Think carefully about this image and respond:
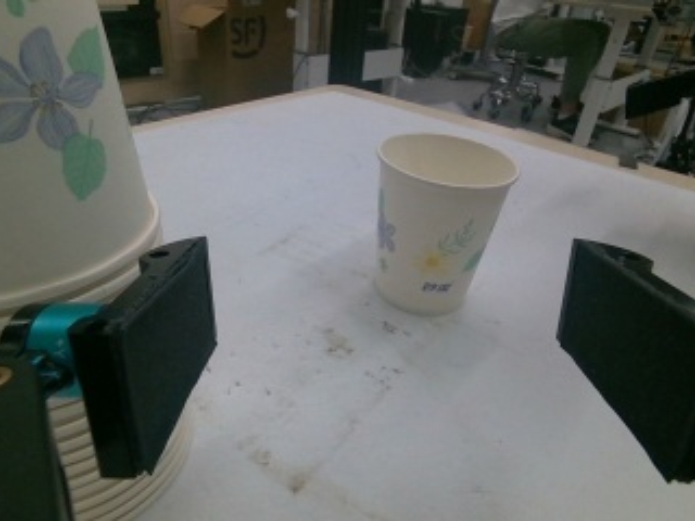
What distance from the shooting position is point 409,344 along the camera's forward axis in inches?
9.28

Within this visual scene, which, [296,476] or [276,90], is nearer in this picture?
[296,476]

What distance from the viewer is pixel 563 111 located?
2.810 metres

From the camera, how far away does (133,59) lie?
244.4cm

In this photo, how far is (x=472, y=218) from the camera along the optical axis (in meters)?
0.218

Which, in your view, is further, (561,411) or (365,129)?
(365,129)

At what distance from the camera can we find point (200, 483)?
0.537 ft

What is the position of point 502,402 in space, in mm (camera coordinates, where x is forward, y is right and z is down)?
(209, 69, 63)

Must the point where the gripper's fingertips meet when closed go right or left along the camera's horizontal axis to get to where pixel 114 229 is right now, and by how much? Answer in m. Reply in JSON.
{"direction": "left", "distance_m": 0.065}

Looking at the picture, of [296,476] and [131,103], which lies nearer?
[296,476]

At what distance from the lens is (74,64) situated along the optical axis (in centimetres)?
9.3

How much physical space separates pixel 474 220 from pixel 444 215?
0.016 metres

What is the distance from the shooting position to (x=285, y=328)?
23.6 cm

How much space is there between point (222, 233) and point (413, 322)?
0.140 metres

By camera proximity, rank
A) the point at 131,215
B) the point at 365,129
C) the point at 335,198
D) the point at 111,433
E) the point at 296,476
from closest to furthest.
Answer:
the point at 111,433, the point at 131,215, the point at 296,476, the point at 335,198, the point at 365,129

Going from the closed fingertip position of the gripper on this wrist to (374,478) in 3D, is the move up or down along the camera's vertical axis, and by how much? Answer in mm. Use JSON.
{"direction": "down", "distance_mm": 74}

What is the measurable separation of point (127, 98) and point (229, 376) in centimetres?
270.0

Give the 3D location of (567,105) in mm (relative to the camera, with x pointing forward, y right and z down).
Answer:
(2777, 1305, -921)

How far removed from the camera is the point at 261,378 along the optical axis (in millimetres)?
207

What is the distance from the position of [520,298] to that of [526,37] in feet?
9.512

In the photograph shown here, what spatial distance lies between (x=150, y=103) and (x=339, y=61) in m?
1.623

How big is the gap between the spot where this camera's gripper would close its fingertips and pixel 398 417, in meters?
0.103

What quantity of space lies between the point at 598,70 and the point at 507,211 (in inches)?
100.19

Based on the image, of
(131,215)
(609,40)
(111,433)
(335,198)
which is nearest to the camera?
(111,433)

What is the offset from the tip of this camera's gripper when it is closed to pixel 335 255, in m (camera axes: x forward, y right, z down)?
(0.187, -0.018, -0.010)

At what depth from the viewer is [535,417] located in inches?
8.00

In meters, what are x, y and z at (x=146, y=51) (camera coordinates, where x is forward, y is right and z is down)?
(2.474, -1.069, -1.116)
